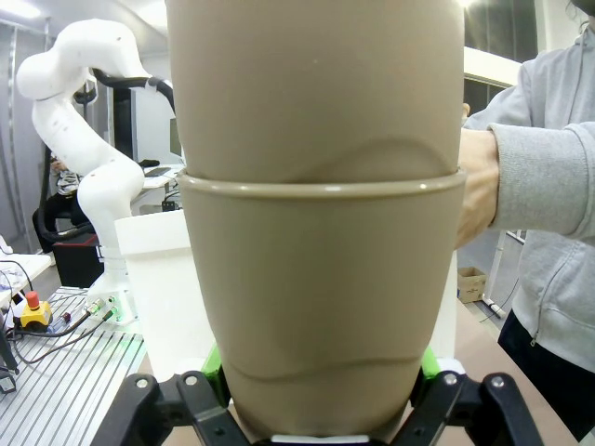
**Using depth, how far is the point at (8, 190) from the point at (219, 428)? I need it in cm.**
402.2

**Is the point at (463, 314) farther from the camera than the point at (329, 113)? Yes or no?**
Yes.

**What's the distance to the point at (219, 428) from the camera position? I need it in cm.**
7.5

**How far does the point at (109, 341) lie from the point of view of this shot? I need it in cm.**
71.0

